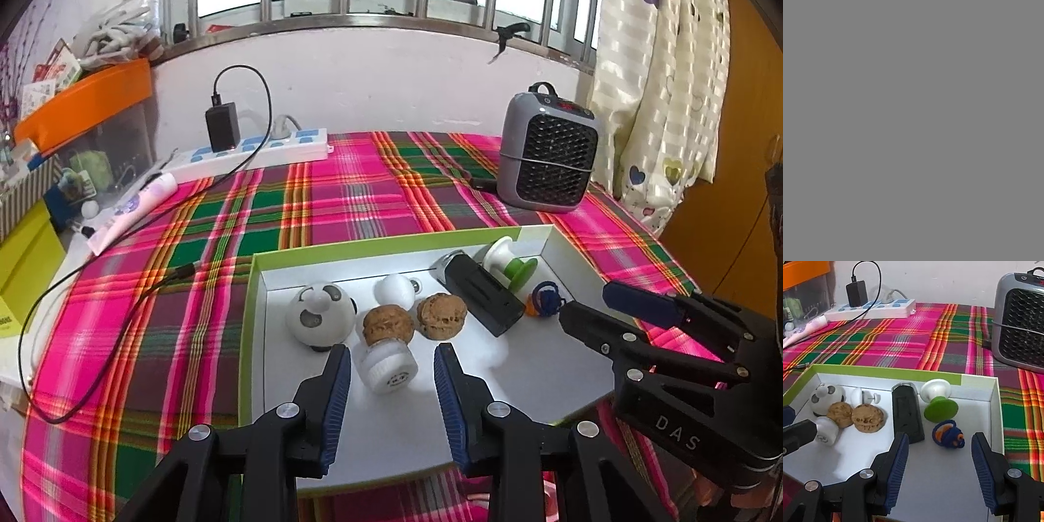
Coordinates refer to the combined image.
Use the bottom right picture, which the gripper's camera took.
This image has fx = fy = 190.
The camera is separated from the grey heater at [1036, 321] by 18.4 centimetres.
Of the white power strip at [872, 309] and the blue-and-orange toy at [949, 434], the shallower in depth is the blue-and-orange toy.
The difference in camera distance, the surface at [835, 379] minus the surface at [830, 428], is 7.3 centimetres.
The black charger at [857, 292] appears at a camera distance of 42.3 centimetres.
